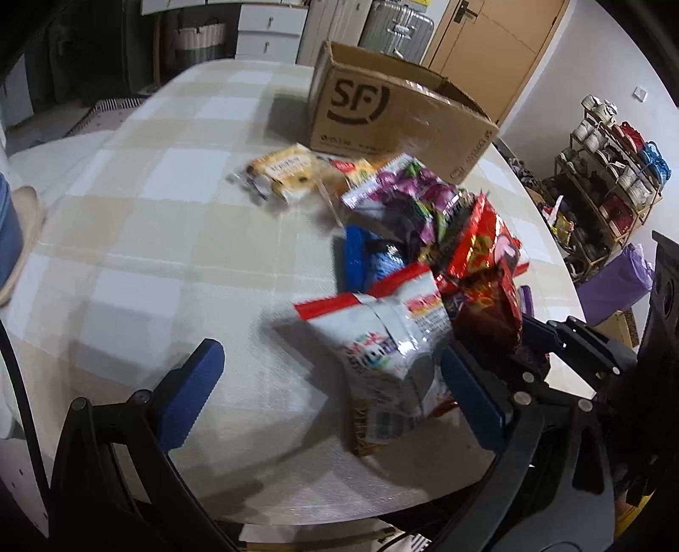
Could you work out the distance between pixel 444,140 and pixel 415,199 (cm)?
14.5 centimeters
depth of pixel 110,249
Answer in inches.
6.4 inches
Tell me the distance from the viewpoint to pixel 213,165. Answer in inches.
9.6 inches
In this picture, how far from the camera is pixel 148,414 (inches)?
2.1 inches
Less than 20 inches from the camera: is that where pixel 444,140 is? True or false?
true
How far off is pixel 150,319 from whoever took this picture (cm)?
14.7 centimeters
